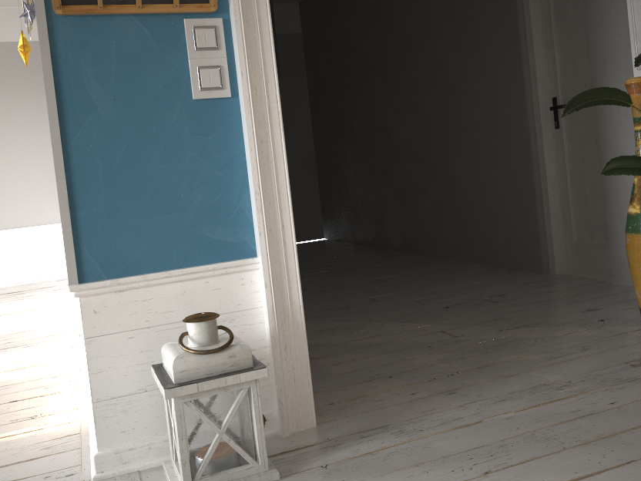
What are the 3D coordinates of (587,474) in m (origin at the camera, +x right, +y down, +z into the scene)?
(0.69, 0.60, 1.78)

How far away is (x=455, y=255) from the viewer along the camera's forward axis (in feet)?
18.5

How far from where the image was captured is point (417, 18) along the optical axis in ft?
18.6

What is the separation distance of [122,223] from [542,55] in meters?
3.29

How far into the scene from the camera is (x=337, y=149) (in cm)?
784

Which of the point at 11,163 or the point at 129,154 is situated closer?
the point at 129,154

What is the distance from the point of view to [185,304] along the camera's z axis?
221 centimetres

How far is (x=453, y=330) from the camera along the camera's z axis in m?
3.41

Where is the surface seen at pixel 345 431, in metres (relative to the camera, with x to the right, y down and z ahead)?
(0.08, 0.62, 2.28)

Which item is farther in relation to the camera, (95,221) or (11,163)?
(11,163)

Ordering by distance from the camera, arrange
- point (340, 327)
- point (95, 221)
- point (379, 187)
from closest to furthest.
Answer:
point (95, 221), point (340, 327), point (379, 187)

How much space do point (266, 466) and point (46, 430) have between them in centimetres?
110

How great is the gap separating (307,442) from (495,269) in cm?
311

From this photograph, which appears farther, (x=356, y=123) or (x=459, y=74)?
(x=356, y=123)

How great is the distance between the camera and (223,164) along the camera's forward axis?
7.30 feet

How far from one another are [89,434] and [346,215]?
5569 millimetres

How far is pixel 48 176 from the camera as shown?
25.0 feet

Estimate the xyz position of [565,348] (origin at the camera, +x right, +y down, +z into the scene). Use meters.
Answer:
(1.03, 0.46, 2.88)

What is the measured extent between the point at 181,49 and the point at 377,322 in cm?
207

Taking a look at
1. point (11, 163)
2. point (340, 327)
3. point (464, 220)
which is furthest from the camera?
point (11, 163)

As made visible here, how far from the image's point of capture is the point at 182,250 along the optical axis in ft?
7.21

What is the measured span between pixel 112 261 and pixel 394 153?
461 cm

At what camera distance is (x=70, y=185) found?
207 centimetres
